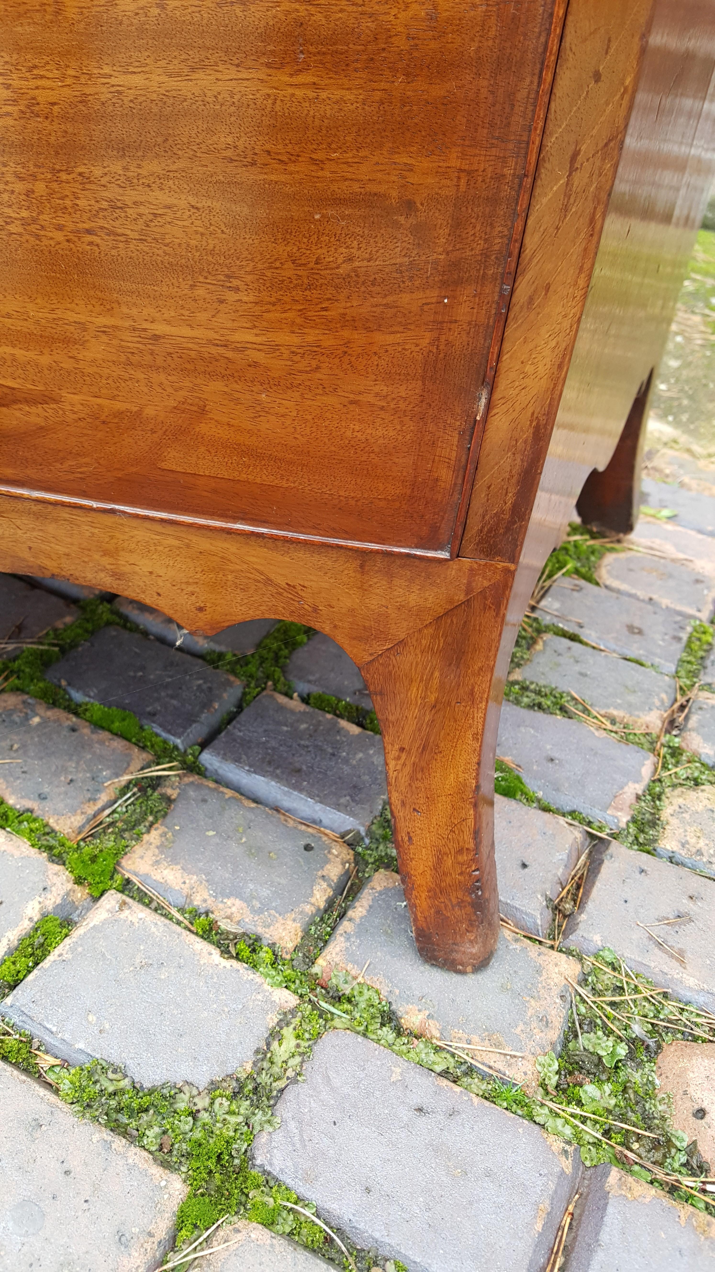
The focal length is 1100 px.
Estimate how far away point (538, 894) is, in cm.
54.6
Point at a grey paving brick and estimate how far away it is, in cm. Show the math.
Pixel: (456, 997)
Edge pixels: (336, 929), (562, 1036)
Apparent size = √((562 − 336)² + (1036 − 929)²) = 250 px
Real size ≈ 11.5 cm
Depth = focal length × real size ÷ apparent size = 1100 × 11.5 ÷ 250 = 50.6 cm
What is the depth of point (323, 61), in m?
0.336
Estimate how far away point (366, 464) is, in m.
0.398
